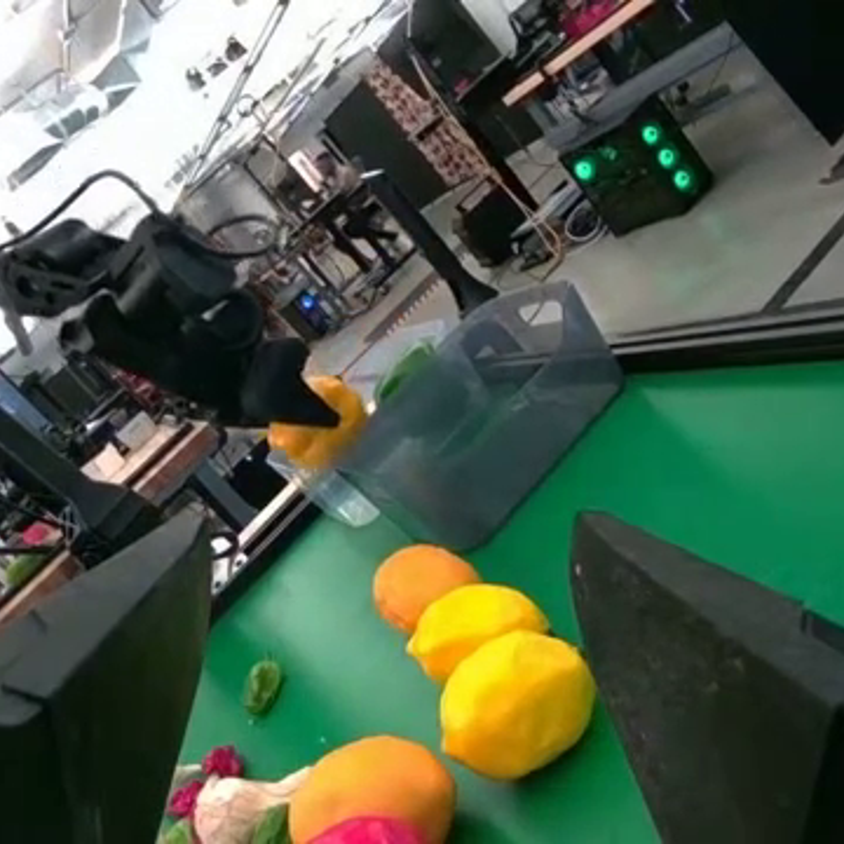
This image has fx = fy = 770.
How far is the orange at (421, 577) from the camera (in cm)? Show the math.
Real size ≈ 5.8 cm
Endpoints: (377, 611), (454, 553)
Size in the image = √((454 − 377)² + (611 − 553)²) = 96 px
Depth = focal length × real size ÷ size in the image = 770 × 5.8 ÷ 96 = 46.5 cm
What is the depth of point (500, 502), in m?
0.51
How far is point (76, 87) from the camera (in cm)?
460.5
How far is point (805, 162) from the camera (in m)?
2.72
